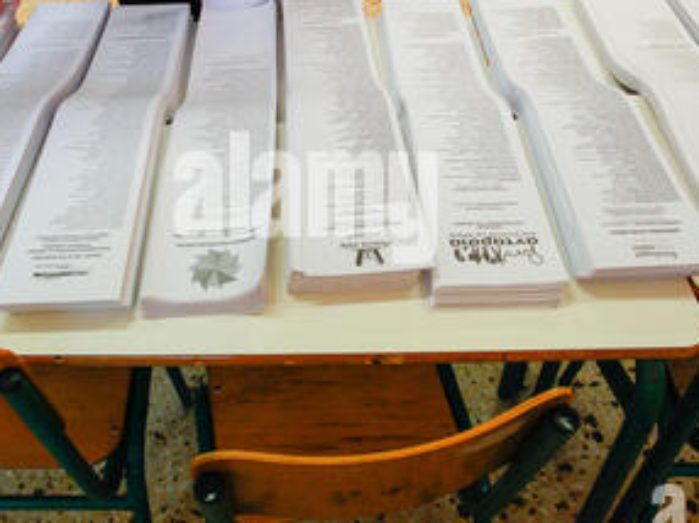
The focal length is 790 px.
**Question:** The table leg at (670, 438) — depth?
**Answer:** Approx. 105.2 centimetres

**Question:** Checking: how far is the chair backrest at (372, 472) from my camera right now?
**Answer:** Approx. 75.3 centimetres

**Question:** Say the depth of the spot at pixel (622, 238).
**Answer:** Approx. 90.2 centimetres

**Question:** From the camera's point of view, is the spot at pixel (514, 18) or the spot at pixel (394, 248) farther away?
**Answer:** The spot at pixel (514, 18)

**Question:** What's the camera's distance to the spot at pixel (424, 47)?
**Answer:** Approx. 118.3 centimetres

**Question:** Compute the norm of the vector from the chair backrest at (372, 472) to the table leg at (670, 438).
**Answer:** Approx. 52.1 centimetres

